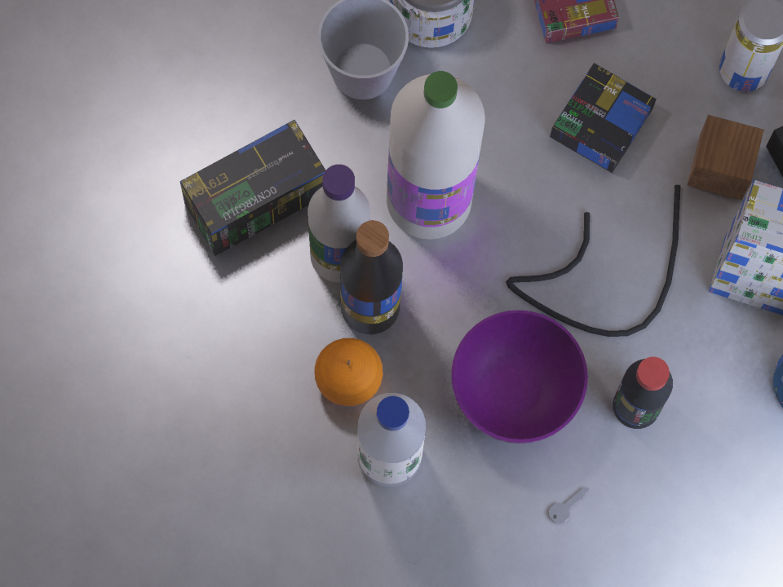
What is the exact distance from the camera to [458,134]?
210.7 cm

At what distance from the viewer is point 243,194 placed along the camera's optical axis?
2.281 meters

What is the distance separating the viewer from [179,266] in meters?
2.334

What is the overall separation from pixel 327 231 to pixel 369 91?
226mm

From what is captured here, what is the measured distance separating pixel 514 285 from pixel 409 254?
0.365 ft

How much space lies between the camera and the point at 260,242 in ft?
7.687

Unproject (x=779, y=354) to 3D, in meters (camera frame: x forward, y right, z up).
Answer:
(2.320, 0.391, -0.061)

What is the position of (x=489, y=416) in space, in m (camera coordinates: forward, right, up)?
(2.287, 0.098, -0.122)

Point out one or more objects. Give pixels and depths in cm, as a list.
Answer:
- box [253, 187]: 228.3 cm
- bowl [519, 377]: 230.4 cm

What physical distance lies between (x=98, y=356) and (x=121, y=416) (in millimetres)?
66

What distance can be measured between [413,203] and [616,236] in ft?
0.766

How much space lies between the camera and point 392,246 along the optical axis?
2184 millimetres

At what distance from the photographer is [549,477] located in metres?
2.279

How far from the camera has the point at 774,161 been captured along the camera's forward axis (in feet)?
7.792

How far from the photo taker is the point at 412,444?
2146mm

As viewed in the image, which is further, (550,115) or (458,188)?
(550,115)
